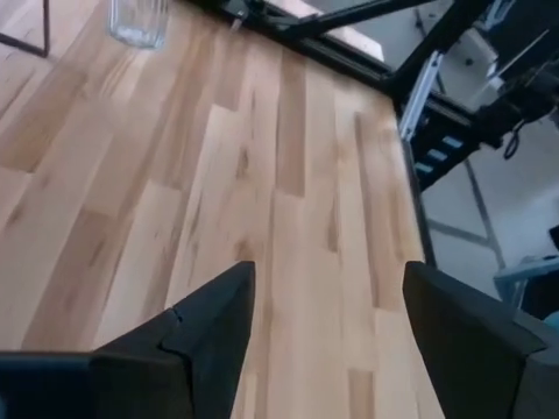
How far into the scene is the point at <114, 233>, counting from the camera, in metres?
0.338m
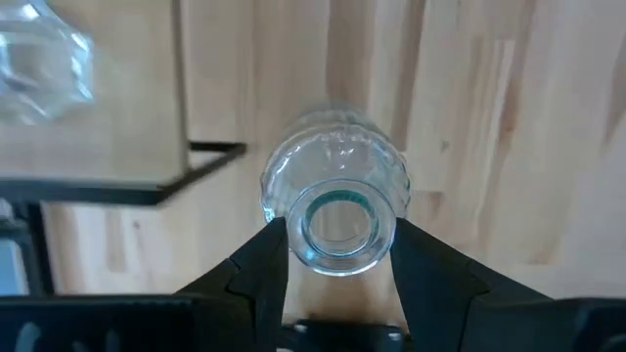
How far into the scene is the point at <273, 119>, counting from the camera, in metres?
0.325m
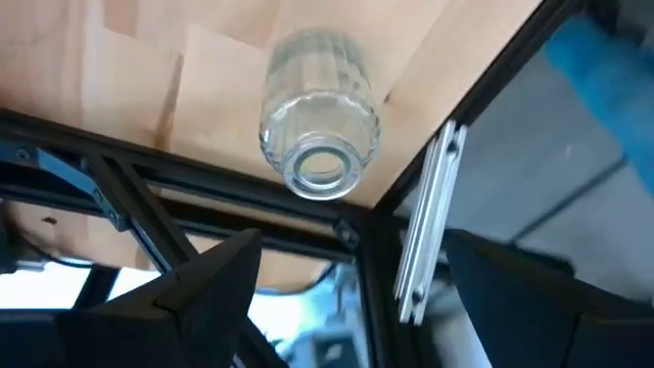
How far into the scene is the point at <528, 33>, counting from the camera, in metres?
0.203m
